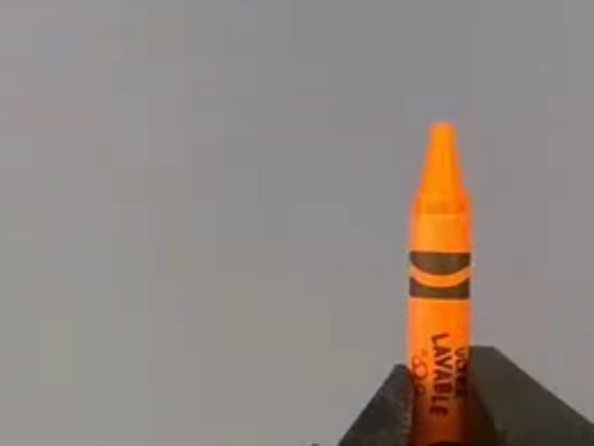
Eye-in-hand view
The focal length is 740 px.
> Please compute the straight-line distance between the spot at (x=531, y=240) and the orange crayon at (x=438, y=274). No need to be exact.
My estimate is 14 cm.
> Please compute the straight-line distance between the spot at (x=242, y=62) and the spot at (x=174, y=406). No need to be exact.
My estimate is 13 cm.
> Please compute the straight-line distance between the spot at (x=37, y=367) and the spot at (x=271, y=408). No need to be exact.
My estimate is 9 cm.
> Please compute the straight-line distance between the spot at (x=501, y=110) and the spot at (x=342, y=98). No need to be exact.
My estimate is 6 cm.
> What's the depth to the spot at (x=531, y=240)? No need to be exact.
That's 23 cm.
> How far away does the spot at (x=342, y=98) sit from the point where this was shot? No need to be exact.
27 cm.
